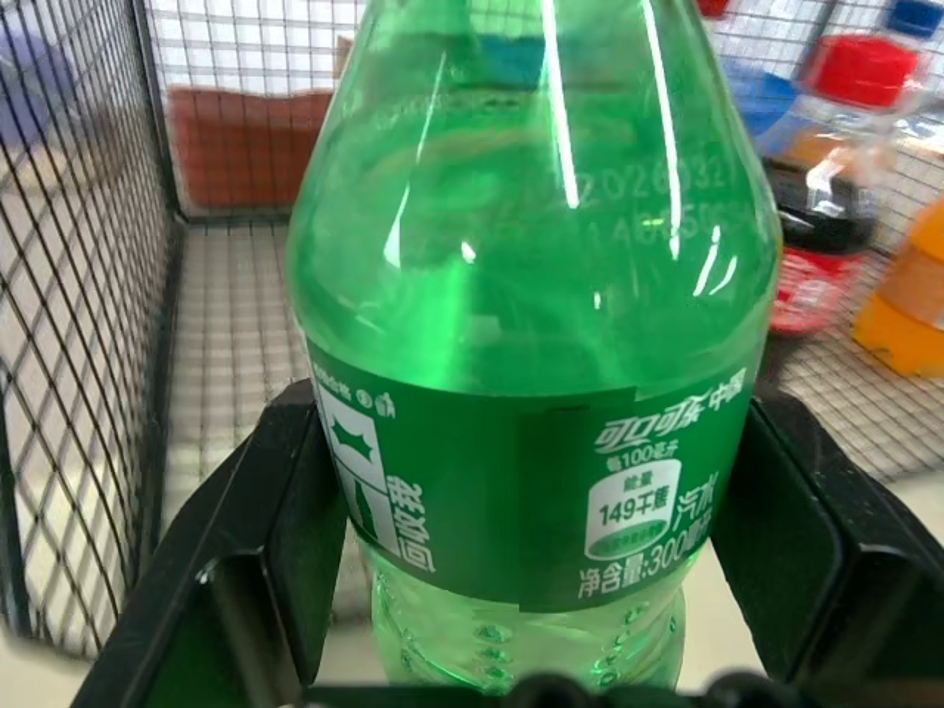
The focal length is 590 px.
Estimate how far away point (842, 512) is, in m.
0.06
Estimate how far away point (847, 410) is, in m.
0.30
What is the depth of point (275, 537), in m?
0.06
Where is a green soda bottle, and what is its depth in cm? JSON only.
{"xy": [512, 493], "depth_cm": 5.9}
